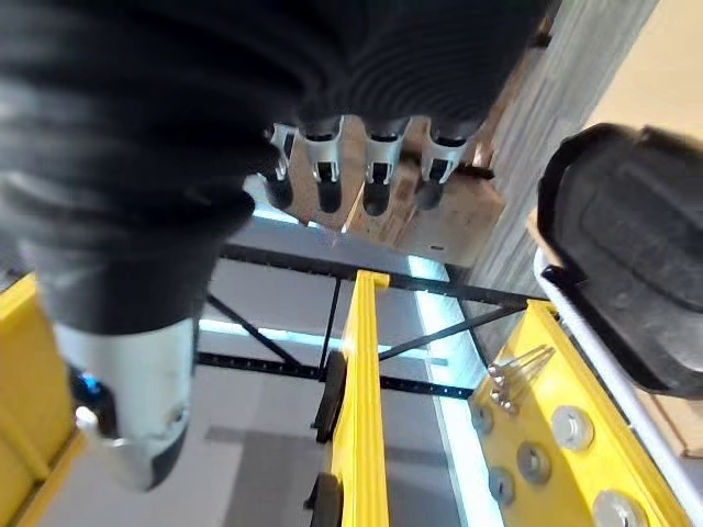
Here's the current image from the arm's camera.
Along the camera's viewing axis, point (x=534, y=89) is 1330 mm out.
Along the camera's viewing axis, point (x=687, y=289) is 262 mm out.
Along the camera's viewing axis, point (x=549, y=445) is 730 mm out.
